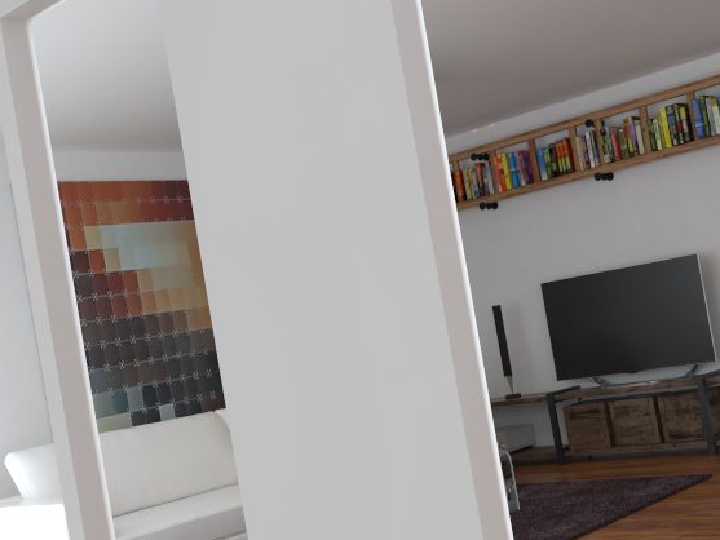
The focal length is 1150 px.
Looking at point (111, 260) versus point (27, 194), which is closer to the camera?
point (27, 194)

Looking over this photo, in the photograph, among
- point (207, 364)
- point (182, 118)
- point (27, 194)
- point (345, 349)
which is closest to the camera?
point (345, 349)

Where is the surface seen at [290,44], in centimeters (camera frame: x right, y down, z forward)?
(-17, -54, 278)

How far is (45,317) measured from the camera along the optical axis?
11.8 feet

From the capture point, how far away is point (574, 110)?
8011 millimetres

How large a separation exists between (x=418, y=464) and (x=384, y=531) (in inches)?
8.2

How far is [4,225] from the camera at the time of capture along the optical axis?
665cm

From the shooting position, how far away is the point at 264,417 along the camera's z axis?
2941mm

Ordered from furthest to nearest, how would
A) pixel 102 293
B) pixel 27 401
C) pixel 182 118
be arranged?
1. pixel 102 293
2. pixel 27 401
3. pixel 182 118

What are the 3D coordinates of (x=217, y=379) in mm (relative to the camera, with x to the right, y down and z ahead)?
(-928, 716, 7534)

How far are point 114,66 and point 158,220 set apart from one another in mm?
2172

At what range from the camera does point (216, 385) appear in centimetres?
752

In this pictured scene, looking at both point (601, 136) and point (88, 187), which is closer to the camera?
point (88, 187)

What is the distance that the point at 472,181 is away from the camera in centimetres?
844

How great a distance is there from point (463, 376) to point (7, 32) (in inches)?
78.9

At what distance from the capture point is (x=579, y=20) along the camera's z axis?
19.2 feet

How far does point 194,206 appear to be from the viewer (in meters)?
3.07

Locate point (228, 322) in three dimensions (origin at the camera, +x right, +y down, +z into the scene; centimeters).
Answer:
(-34, 14, 301)

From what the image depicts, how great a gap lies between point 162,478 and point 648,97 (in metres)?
3.93

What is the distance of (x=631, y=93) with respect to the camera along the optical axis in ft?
25.2

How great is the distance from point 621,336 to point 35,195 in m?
4.93

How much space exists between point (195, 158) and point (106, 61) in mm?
2378

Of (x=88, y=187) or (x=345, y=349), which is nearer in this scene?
(x=345, y=349)
